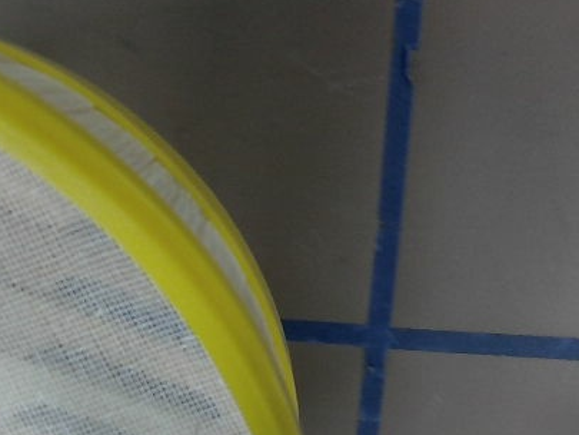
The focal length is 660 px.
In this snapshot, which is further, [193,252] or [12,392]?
[12,392]

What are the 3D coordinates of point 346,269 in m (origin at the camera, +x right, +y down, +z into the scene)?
(0.024, 0.022, 0.283)

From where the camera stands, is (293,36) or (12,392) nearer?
(12,392)

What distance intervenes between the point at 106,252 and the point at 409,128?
162mm

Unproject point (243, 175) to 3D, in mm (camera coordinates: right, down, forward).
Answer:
(-19, -17, 274)

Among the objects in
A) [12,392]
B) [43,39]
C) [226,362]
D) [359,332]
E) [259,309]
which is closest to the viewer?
[226,362]

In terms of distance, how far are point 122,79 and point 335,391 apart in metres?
0.161

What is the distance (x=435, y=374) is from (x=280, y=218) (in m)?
0.097

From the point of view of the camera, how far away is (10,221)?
0.474ft

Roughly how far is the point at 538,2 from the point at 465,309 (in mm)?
124

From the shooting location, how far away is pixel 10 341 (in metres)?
0.153

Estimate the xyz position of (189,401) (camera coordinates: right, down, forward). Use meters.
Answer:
(-0.023, 0.043, 0.151)

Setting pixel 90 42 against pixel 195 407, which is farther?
pixel 90 42

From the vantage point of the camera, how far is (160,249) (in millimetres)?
112

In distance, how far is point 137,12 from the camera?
262 mm

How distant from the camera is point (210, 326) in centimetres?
11.4

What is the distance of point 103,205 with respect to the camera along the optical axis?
110 mm

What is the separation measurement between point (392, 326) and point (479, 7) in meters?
0.132

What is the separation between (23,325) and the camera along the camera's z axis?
0.498ft

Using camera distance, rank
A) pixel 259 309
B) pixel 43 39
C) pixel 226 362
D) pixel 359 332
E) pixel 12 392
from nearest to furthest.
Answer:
pixel 226 362
pixel 259 309
pixel 12 392
pixel 43 39
pixel 359 332

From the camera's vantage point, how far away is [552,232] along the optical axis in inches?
11.15

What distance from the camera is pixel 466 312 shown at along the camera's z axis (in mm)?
288

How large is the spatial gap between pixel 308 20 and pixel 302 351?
5.37 inches
